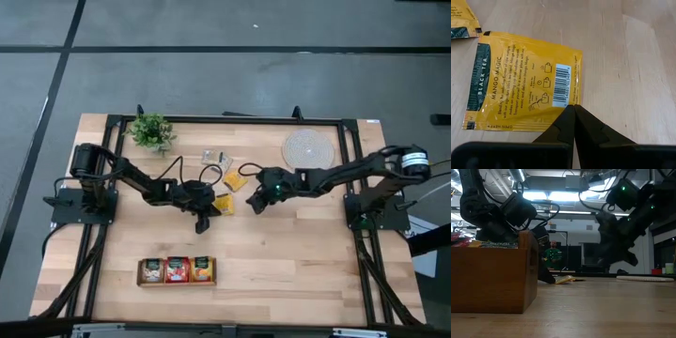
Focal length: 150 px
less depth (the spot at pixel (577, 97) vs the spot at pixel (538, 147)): the spot at pixel (538, 147)
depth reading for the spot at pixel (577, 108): 9.7cm
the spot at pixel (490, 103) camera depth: 8.0cm
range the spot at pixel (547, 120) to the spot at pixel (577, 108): 2.0cm
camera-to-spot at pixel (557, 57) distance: 9.7cm
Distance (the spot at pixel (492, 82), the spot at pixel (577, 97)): 5.1cm
